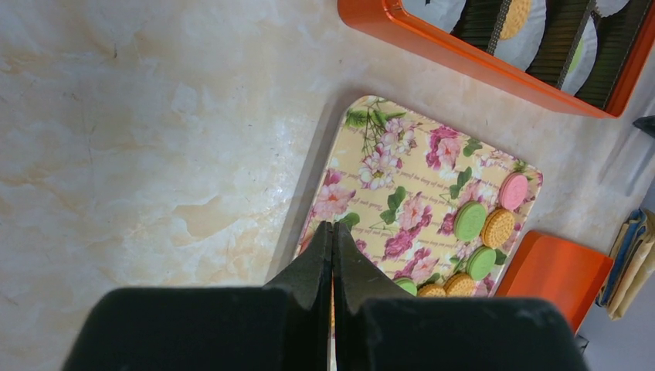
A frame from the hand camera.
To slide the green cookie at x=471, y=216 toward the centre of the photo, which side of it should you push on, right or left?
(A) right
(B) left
(A)
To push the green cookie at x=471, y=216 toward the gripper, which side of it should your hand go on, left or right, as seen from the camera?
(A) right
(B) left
(A)
